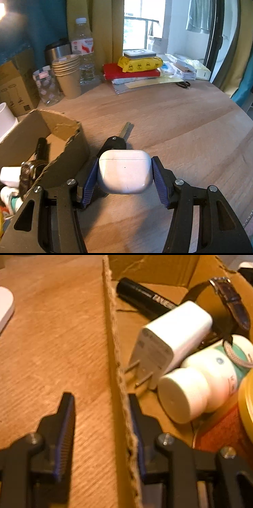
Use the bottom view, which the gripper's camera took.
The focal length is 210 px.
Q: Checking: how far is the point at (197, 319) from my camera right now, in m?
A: 0.134 m
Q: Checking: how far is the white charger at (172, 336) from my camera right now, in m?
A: 0.119 m
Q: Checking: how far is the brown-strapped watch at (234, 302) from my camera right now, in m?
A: 0.137 m
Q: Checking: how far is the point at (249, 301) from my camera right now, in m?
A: 0.145 m
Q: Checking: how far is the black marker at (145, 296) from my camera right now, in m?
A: 0.179 m
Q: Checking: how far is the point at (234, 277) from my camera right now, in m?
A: 0.158 m
